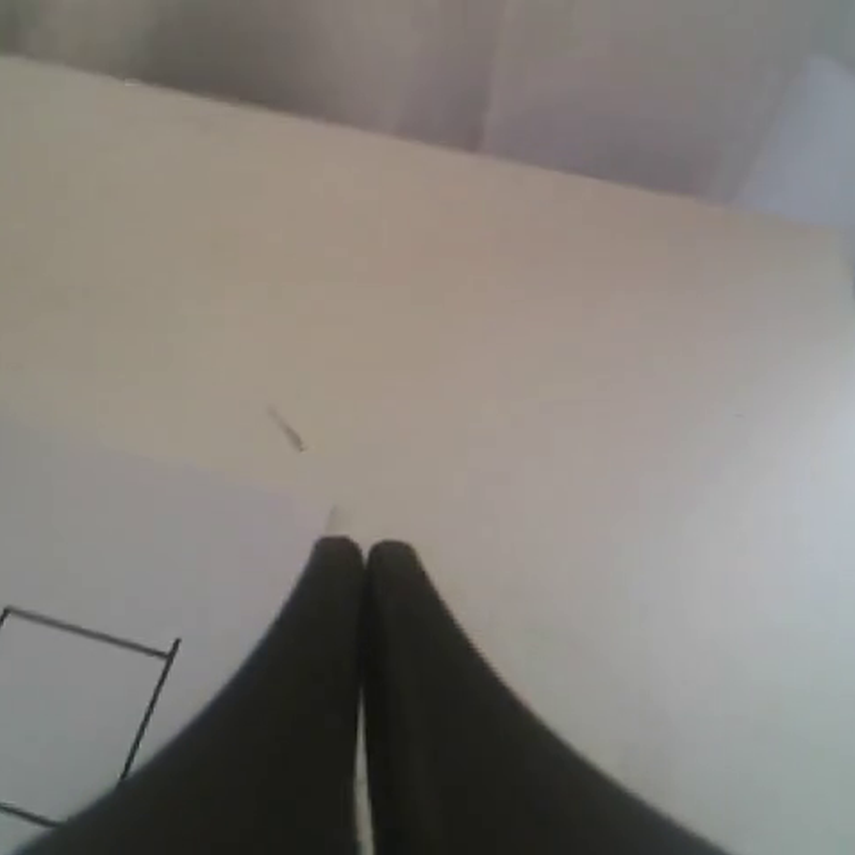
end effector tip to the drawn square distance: 34 cm
